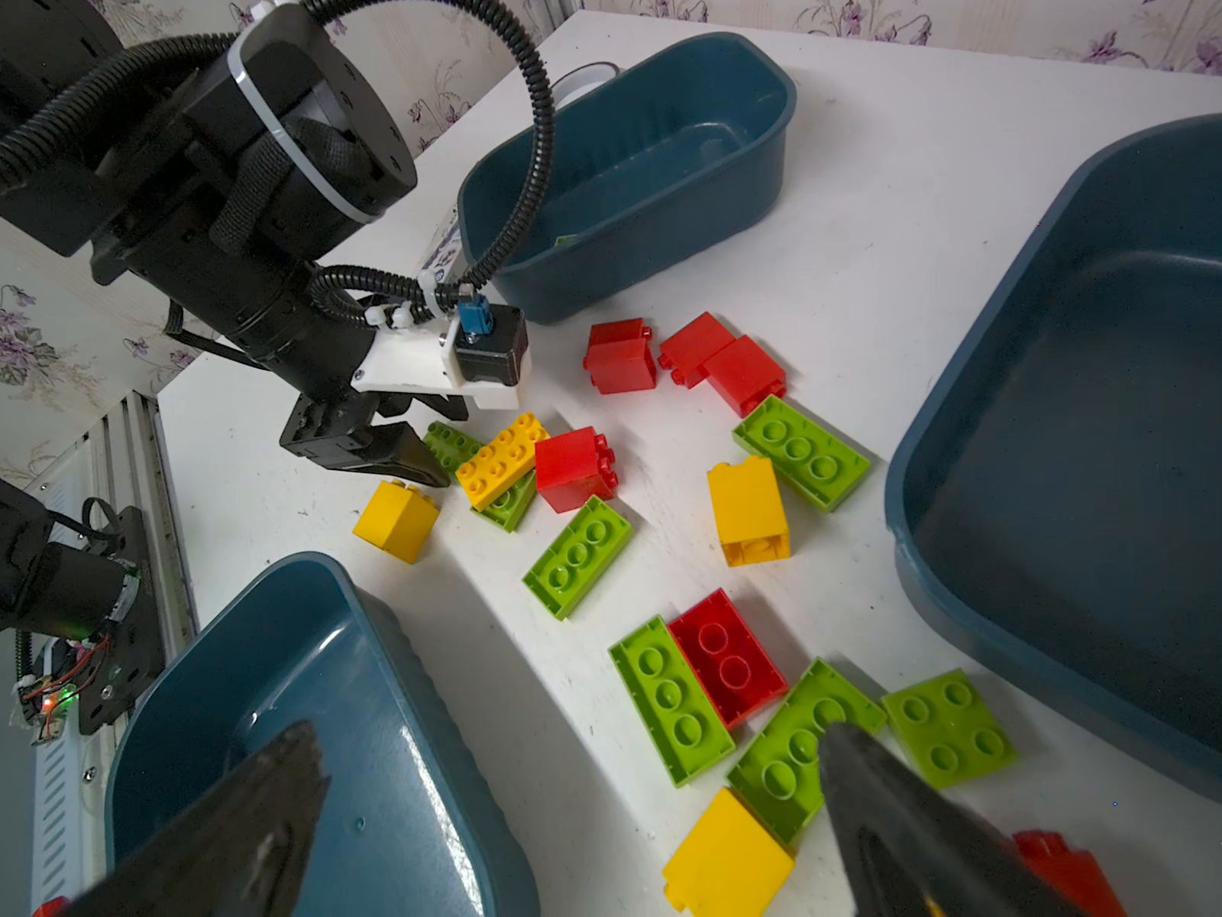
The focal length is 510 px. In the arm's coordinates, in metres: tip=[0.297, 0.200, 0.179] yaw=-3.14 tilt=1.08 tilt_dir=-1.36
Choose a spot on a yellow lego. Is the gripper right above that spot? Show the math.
Yellow lego: pixel (726, 873)
Where the gripper would land: (698, 779)
Error right in the image ~ 0.010 m
Error up in the image ~ -0.028 m
Image right, in the arm's axes = (cos(yaw), sin(yaw)) = (cos(-3.14), sin(-3.14)) = (-1.000, -0.002)
Image up, in the arm's axes = (-sin(yaw), cos(yaw)) = (0.002, -1.000)
Move = error right * image right + error up * image up = 0.010 * (-1.000, -0.002) + (-0.028) * (0.002, -1.000) = (-0.010, 0.028) m
Target = tip + move = (0.297, 0.200) + (-0.010, 0.028) = (0.287, 0.228) m
Distance to move = sqrt((-0.010)**2 + 0.028**2) = 0.030 m
Lined up (within 0.02 m)? 0.030 >= 0.02, so no
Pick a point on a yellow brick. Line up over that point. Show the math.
Yellow brick: pixel (396, 523)
Where the gripper would land: (698, 779)
Error right in the image ~ -0.171 m
Error up in the image ~ 0.136 m
Image right, in the arm's axes = (cos(yaw), sin(yaw)) = (cos(-3.14), sin(-3.14)) = (-1.000, -0.002)
Image up, in the arm's axes = (-sin(yaw), cos(yaw)) = (0.002, -1.000)
Move = error right * image right + error up * image up = -0.171 * (-1.000, -0.002) + 0.136 * (0.002, -1.000) = (0.171, -0.136) m
Target = tip + move = (0.297, 0.200) + (0.171, -0.136) = (0.468, 0.064) m
Distance to move = sqrt(0.171**2 + (-0.136)**2) = 0.218 m
Already lined up (within 0.02 m)? 0.218 >= 0.02, so no
